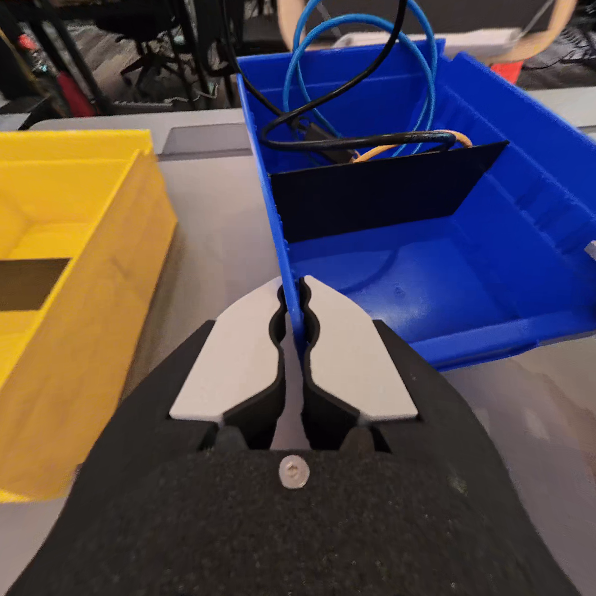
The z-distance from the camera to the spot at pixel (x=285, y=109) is 9 in.
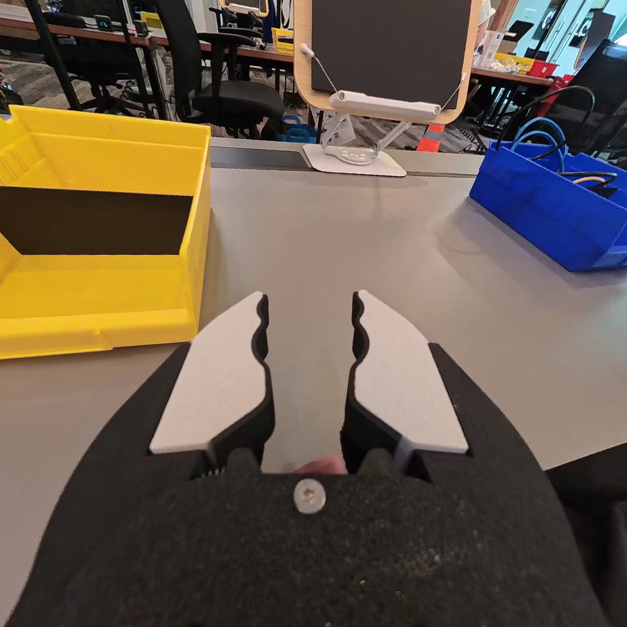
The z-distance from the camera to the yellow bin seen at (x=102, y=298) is 10 in.
